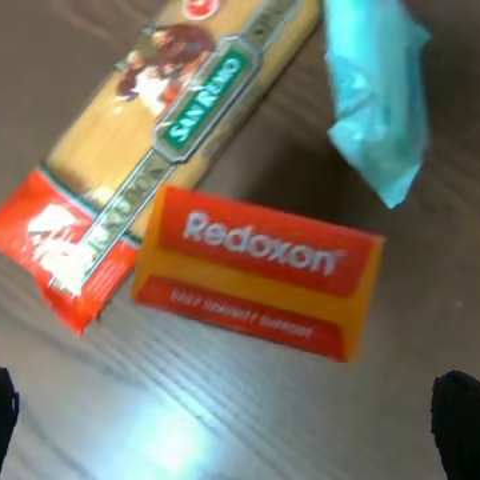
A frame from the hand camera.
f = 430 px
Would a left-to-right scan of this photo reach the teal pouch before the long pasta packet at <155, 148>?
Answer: no
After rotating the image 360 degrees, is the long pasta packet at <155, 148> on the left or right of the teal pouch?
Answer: left
